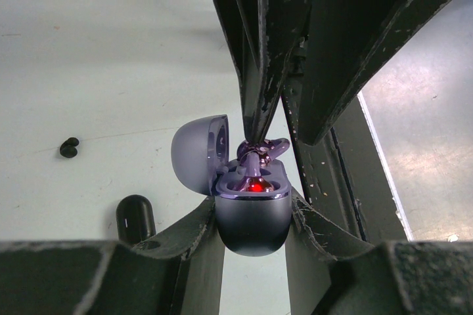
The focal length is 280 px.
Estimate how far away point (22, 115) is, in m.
0.37
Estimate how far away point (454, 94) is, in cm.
48.5
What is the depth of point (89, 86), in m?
0.40
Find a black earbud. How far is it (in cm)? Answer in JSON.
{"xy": [67, 150], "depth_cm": 35.0}
